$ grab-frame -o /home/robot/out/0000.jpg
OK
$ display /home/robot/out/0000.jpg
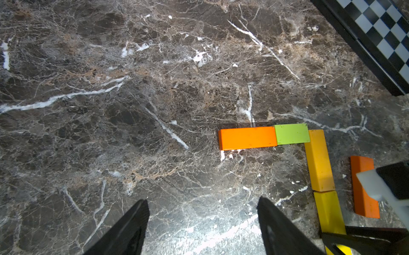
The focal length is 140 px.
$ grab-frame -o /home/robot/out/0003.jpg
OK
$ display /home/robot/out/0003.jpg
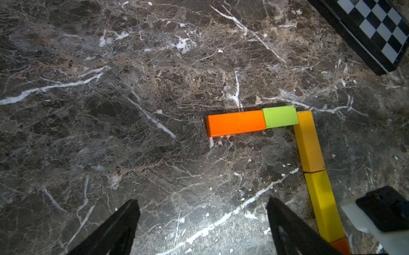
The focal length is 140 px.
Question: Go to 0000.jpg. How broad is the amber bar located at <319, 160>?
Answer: 1.4 inches

